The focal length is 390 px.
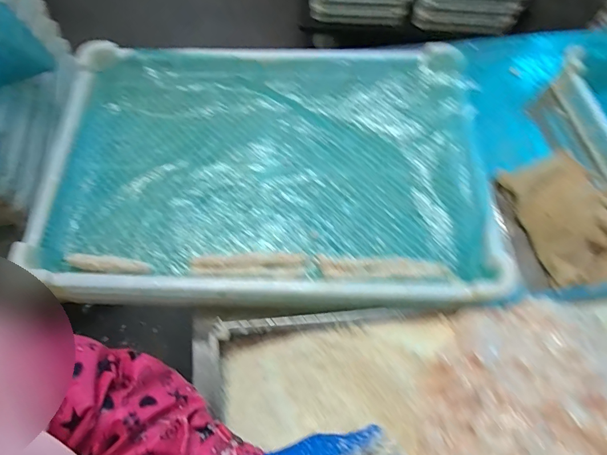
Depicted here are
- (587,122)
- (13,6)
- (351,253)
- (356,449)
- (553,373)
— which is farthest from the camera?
(13,6)

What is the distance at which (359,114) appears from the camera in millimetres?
630

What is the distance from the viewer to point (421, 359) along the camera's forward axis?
0.45m

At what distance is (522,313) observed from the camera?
47.3cm

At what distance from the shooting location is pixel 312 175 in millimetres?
570

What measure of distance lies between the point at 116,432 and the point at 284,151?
0.41 metres

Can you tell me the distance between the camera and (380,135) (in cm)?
61.1

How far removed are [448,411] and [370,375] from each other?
8.4 centimetres

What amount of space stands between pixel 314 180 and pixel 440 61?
0.28 meters

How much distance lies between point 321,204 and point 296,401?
0.26 metres

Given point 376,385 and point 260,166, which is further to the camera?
point 260,166

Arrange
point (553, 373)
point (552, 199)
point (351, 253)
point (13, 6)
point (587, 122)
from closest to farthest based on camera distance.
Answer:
point (553, 373) < point (351, 253) < point (552, 199) < point (587, 122) < point (13, 6)

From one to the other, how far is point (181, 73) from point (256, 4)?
1392 mm

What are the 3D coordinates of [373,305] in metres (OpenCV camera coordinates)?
(0.083, 0.093, 0.477)

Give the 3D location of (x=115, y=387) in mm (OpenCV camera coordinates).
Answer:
(-155, 131, 309)

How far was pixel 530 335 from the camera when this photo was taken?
0.45m

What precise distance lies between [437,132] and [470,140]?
1.85 inches

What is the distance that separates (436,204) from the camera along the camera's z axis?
0.55m

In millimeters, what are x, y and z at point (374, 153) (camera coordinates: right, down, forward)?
(104, -112, 598)

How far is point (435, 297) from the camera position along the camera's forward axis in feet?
1.53

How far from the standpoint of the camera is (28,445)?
0.19m

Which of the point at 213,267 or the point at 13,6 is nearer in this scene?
the point at 213,267

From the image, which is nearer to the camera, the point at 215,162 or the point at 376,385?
the point at 376,385
